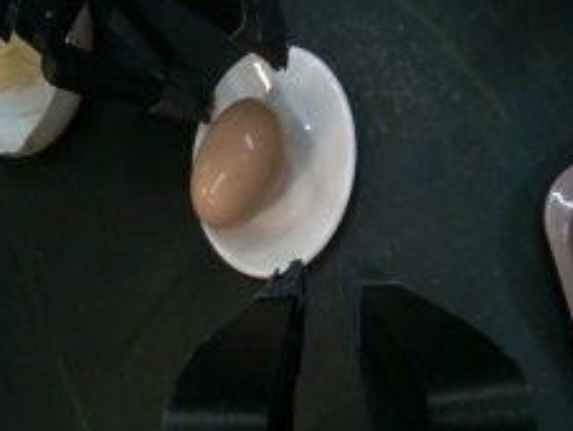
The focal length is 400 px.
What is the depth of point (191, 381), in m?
0.078
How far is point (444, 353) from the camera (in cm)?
8.0
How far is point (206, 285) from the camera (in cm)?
24.6
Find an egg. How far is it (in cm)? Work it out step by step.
Location: (239, 166)
Endpoints: (201, 146), (280, 186)
Size in the image = sqrt((280 - 201)**2 + (186 - 146)**2) = 89 px
True size ~ 4.4 cm
Depth = focal length * true size / size in the image = 400 * 4.4 / 89 = 19.8 cm
